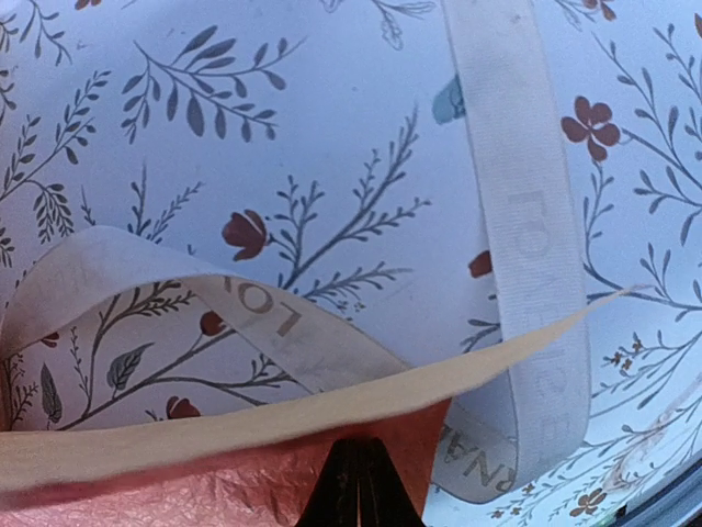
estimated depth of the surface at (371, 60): 3.3 inches
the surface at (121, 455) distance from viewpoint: 3.5 inches
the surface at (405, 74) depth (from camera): 3.3 inches
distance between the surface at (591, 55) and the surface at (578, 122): 0.9 inches
